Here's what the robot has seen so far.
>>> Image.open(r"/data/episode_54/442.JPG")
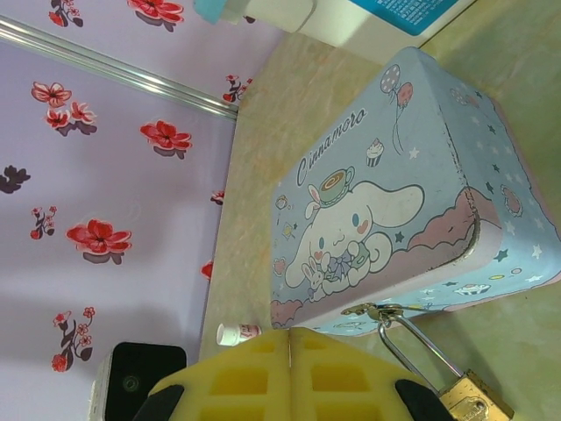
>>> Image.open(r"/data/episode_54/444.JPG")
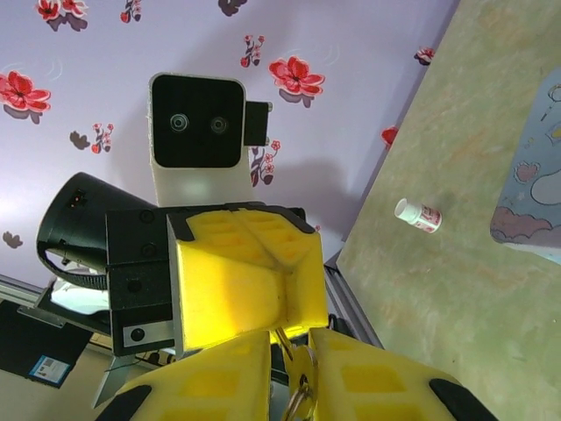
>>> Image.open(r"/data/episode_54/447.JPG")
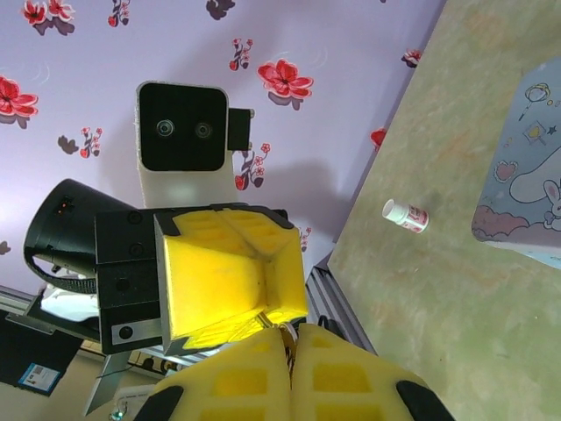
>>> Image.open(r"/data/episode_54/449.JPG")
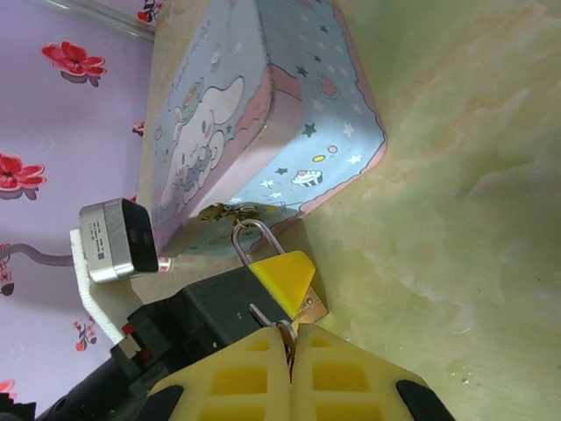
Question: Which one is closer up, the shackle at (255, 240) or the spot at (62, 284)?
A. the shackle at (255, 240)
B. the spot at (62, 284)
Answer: A

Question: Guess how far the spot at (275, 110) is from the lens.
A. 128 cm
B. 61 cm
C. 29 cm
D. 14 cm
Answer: D

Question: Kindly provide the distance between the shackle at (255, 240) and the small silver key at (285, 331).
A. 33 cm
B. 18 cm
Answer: B

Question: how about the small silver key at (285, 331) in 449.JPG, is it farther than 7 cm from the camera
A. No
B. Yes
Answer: B

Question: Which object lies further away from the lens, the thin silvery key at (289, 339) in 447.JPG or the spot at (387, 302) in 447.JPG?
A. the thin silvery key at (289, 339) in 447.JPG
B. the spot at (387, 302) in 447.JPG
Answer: B

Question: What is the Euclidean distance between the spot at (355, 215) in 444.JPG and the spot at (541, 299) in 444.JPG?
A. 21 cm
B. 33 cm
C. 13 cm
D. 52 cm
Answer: D

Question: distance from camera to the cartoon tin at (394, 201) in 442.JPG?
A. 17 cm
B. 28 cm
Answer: A

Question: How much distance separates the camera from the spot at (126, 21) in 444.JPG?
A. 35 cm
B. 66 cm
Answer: B

